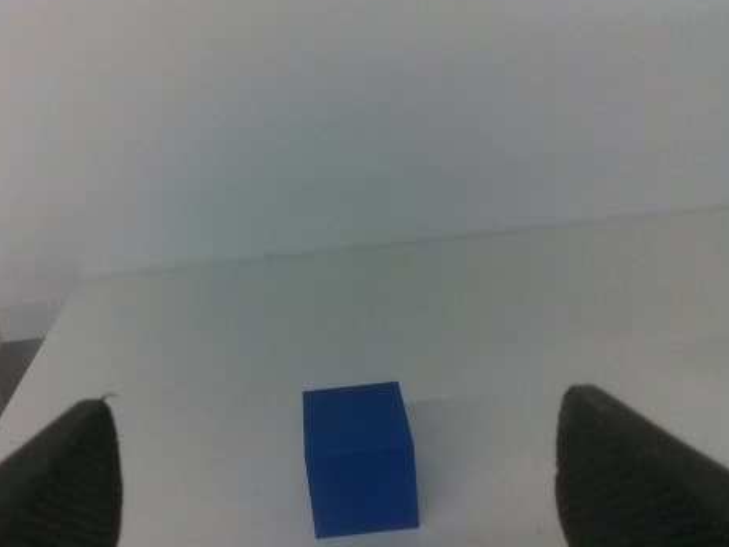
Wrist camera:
Q: For the next grasp on the blue cube at column 358, row 441, shift left or shift right?
A: right
Q: How much more must the gripper move forward for its fingers to be level with the blue cube at column 358, row 441? Round it.
A: 7 inches
